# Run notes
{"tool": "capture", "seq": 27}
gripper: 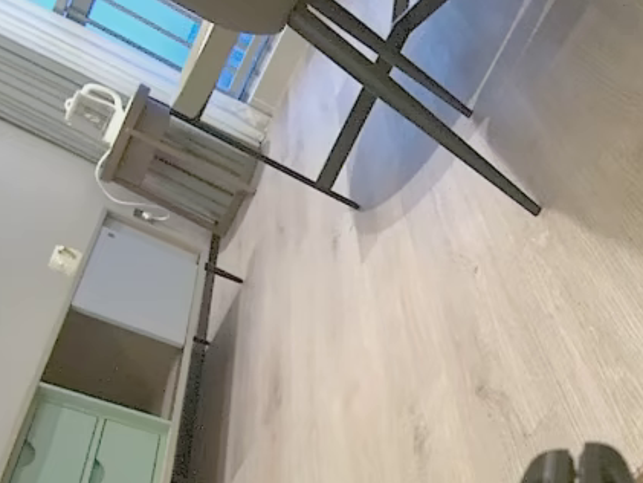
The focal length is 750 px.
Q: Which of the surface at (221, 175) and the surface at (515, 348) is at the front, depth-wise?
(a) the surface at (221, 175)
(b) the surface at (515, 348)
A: b
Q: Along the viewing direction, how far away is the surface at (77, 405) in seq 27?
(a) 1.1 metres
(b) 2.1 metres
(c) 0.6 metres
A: b
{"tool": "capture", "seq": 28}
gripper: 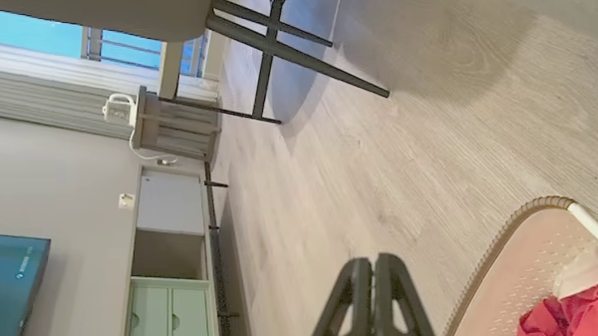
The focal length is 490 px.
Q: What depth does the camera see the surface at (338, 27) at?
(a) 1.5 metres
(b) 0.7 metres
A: a
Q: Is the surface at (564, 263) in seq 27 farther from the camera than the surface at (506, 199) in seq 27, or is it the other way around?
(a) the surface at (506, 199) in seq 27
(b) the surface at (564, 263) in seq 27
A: a
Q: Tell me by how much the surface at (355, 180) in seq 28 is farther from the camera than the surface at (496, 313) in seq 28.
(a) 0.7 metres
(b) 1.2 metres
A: a
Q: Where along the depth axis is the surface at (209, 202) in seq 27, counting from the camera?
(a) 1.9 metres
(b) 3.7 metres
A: b
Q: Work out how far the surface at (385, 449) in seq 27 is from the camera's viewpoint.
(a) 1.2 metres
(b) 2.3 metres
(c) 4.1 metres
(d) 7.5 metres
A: a
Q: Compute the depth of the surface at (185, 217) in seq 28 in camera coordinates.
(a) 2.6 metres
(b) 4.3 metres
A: a
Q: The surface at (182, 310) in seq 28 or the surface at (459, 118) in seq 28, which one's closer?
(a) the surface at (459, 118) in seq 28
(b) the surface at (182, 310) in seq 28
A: a
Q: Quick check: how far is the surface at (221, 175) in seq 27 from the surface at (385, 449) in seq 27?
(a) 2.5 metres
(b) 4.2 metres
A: a
